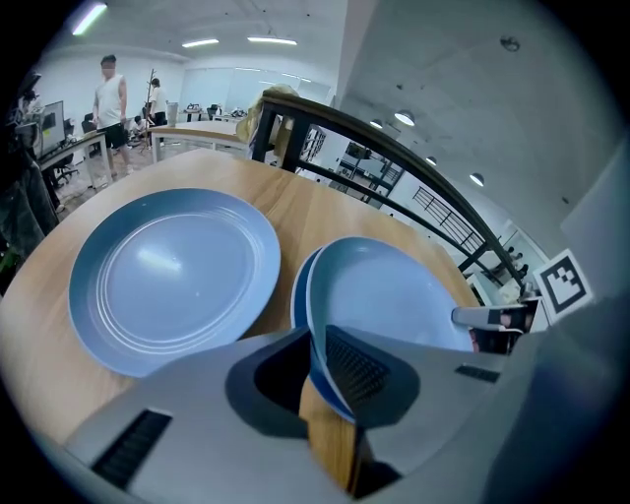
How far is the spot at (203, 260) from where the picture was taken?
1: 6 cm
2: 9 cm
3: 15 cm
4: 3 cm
3
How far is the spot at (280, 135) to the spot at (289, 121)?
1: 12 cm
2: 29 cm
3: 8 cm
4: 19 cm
1
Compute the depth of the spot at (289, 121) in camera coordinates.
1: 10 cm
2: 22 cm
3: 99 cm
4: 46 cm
4
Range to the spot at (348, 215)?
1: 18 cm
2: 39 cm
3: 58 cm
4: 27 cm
2
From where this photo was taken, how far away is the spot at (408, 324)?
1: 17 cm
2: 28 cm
1
